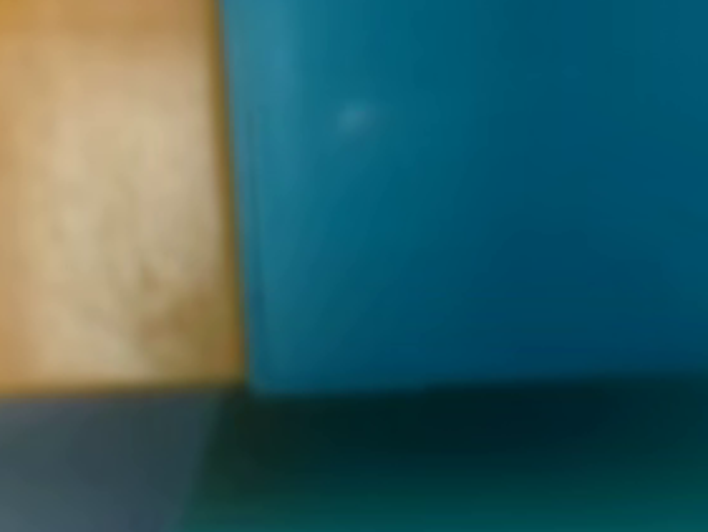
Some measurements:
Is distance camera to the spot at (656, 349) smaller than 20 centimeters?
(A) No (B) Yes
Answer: (B)
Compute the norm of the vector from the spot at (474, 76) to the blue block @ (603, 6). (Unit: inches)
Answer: 0.3 inches
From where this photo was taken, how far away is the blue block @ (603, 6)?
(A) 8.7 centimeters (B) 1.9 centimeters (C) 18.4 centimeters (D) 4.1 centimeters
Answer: (A)
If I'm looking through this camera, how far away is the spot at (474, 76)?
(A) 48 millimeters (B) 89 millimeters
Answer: (B)
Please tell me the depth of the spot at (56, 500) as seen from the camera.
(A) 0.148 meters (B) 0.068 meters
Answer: (A)
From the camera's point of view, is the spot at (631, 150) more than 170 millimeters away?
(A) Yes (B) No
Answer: (B)
